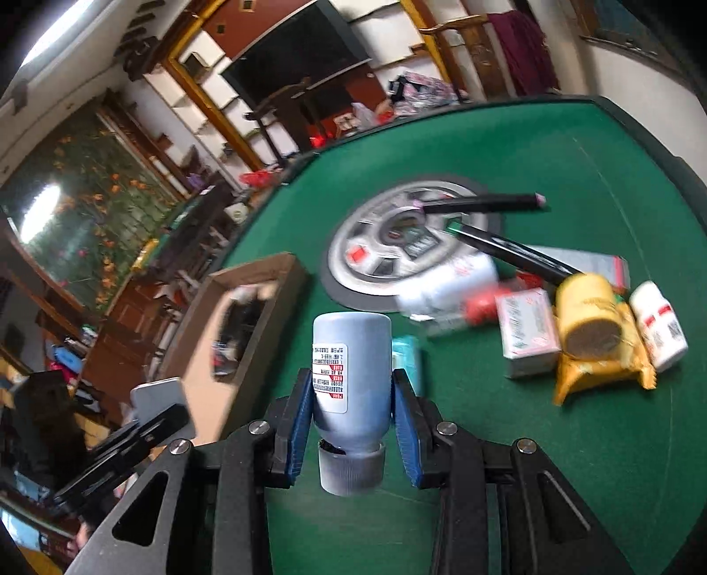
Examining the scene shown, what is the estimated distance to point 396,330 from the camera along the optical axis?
0.740 feet

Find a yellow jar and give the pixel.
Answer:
(588, 314)

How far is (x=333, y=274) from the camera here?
0.31m

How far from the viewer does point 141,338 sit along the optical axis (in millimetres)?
1524

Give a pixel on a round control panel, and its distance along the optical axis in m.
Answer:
(398, 239), 0.288 m

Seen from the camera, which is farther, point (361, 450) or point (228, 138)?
point (228, 138)

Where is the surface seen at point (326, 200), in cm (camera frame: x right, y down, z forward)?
(-3.9, -18.0, 44.1)

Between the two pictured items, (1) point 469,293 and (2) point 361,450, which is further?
(1) point 469,293

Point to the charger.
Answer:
[159, 400]

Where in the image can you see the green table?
(589, 457)

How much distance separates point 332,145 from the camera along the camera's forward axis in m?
0.63

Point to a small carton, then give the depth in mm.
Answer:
(528,332), 133 mm

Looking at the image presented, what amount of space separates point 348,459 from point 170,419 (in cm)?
14.8

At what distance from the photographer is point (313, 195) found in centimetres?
48.3

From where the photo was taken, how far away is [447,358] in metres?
0.19

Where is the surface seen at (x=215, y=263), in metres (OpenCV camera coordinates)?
(-0.292, -0.091, 0.539)

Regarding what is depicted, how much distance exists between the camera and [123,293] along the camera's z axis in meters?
2.06

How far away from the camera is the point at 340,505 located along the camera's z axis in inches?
6.16

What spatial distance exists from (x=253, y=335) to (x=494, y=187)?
1.026 feet

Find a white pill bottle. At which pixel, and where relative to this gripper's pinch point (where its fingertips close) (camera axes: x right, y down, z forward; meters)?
[351, 367], offset (0.000, -0.014, -0.033)

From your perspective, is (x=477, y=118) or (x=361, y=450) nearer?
(x=361, y=450)

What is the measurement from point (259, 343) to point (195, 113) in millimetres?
3183

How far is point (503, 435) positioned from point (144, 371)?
3133 mm
